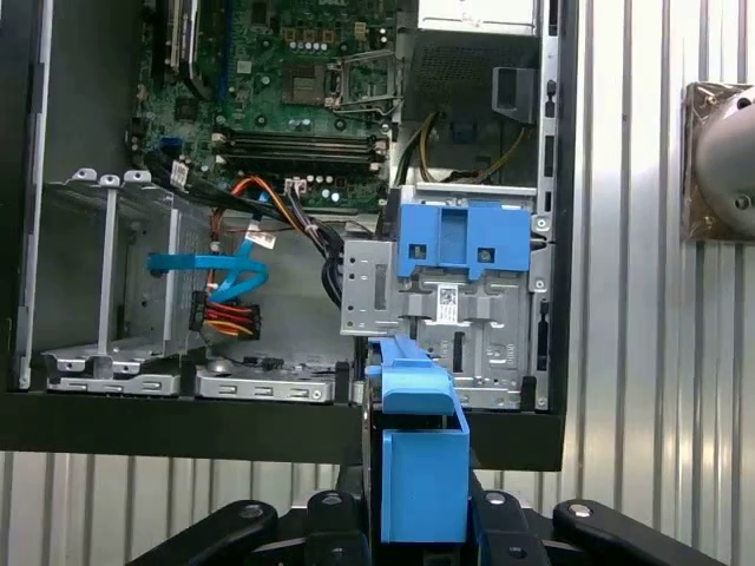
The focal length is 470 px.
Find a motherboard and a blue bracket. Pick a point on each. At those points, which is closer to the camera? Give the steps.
Motherboard: pixel (274, 89), depth ~ 44.5 cm
Blue bracket: pixel (426, 462), depth ~ 11.1 cm
Comparison: 11.1 < 44.5
Closer to the camera: blue bracket
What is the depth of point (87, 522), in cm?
45.0
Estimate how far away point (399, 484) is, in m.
0.111
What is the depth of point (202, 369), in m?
0.301
